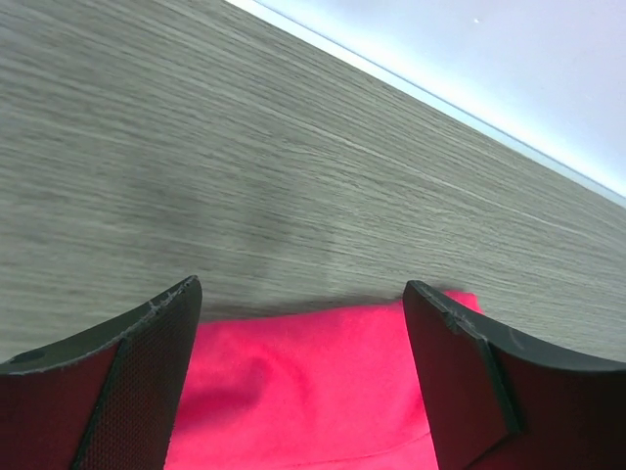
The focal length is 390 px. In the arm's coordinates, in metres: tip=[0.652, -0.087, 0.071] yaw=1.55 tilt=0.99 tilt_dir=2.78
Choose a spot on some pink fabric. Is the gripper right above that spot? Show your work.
Pink fabric: at (311, 391)
Where the gripper would land: (264, 276)
Offset right in the image ≈ 0.024 m
Offset up in the image ≈ -0.059 m
Image right, in the arm's axes = (cos(yaw), sin(yaw)) = (cos(1.55), sin(1.55)) = (0.021, 1.000)
Image up, in the arm's axes = (-sin(yaw), cos(yaw)) = (-1.000, 0.021)
Move = offset right * image right + offset up * image up = 0.024 * (0.021, 1.000) + (-0.059) * (-1.000, 0.021) = (0.060, 0.023) m
Target = tip + move = (0.652, -0.087) + (0.060, 0.023) = (0.712, -0.064) m
Distance to move = sqrt(0.060^2 + 0.023^2) = 0.064 m
Lined up (within 0.02 m)? 0.064 >= 0.02, so no
